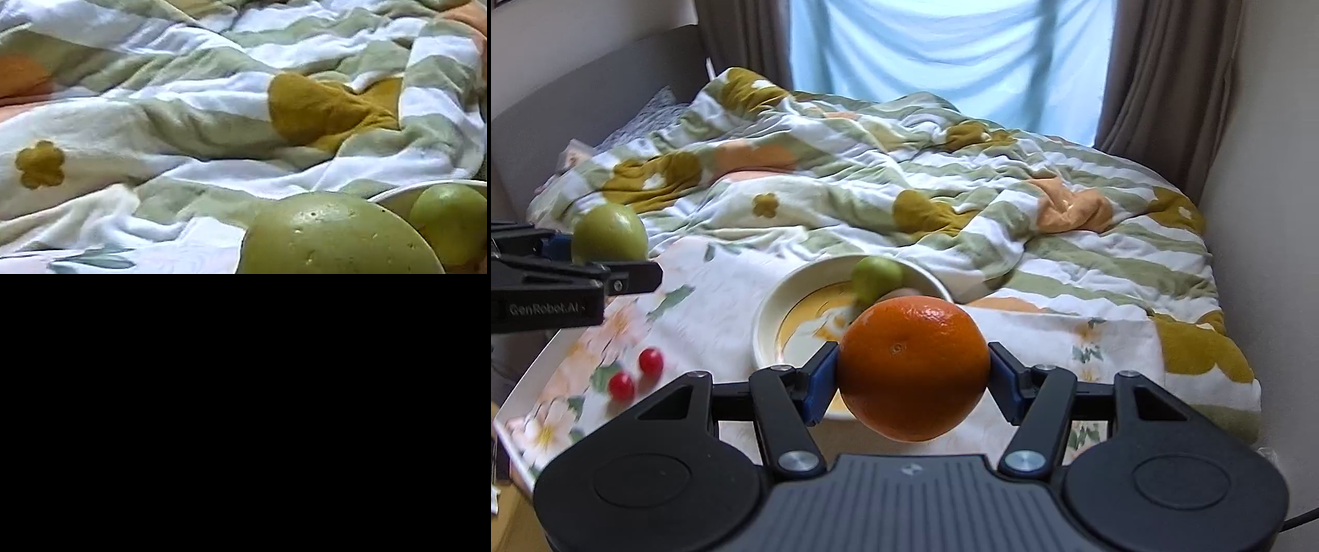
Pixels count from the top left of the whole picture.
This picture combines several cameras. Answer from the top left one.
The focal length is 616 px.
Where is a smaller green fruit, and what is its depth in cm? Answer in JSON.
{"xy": [455, 223], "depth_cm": 34.7}
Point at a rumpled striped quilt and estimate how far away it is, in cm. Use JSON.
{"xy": [172, 84], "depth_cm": 78.9}
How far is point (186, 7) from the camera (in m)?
0.952
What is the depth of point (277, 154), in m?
0.734
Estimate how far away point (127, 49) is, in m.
0.850
